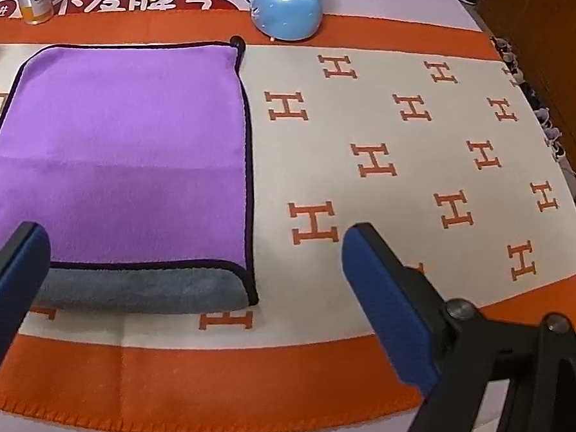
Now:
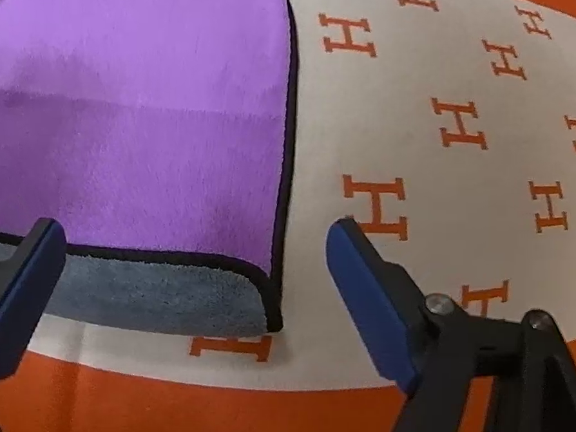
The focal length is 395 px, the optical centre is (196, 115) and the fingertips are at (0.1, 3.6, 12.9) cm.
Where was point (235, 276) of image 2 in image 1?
[224, 271]
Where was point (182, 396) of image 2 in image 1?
[198, 360]
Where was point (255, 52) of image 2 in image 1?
[221, 124]
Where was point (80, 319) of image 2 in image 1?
[120, 312]
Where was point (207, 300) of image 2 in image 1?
[207, 288]
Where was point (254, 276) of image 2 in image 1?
[236, 270]
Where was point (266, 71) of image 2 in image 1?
[230, 137]
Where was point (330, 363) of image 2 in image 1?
[296, 324]
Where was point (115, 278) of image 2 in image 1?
[143, 281]
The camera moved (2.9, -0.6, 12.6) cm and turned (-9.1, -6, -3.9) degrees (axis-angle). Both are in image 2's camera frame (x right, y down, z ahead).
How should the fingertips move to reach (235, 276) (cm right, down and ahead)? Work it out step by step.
Same point in image 1: (224, 271)
Lens distortion: small
Without the rotation = (224, 271) rotated by (9.1, 6, 3.9) degrees = (255, 206)
Parallax in y = 206 - 276 = -70 px
Pixels from centre = 206 - 115 = 91 px
Depth = (focal length * move down - pixels from centre * move ahead) / parallax = (395 * (-0.6) - 91 * 12.6) / (-70) = (-237 - 1146.6) / (-70) = -1383.6 / (-70) = 19.8 cm
Right of the camera ~ 2.1 cm
Down from the camera ~ 8.7 cm
From the fingertips = (right, down, depth) - fingertips = (2.1, 8.7, 19.8) - (0.1, 3.6, 12.9) = (2.0, 5.1, 6.9) cm
Between the fingers? no
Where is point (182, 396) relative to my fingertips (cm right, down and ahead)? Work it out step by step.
Same point in image 1: (198, 360)
Lens distortion: too large to triangulate
Estimated depth ~ 18.4 cm
Right of the camera ~ -0.8 cm
Down from the camera ~ 16.1 cm
From the fingertips = (right, down, depth) - fingertips = (-0.8, 16.1, 18.4) - (0.1, 3.6, 12.9) = (-0.9, 12.5, 5.5) cm
Between the fingers? no
